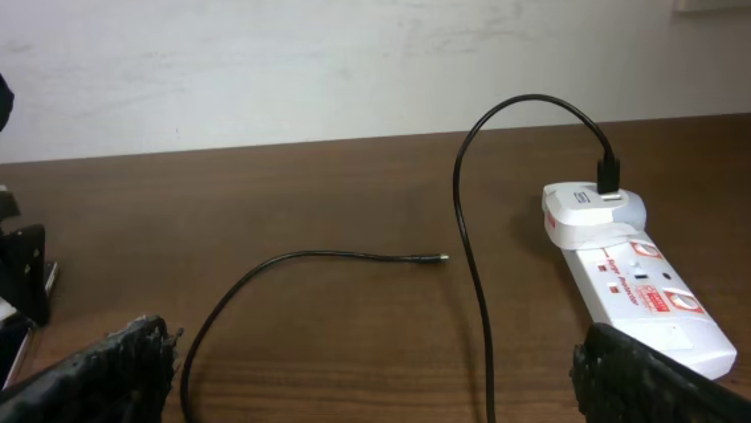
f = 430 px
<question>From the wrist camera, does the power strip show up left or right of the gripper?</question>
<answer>right</answer>
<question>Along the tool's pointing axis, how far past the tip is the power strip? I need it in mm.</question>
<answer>155</answer>
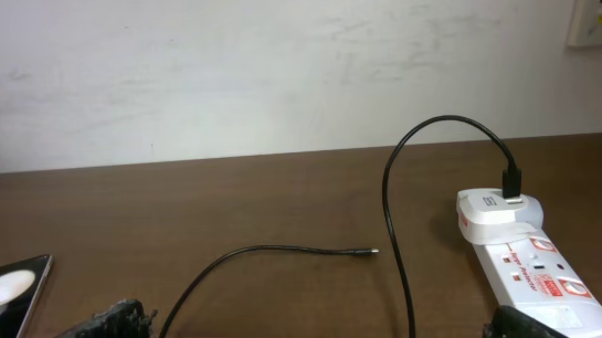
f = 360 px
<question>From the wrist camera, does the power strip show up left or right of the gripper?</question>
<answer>right</answer>
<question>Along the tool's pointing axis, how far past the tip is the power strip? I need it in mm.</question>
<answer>155</answer>
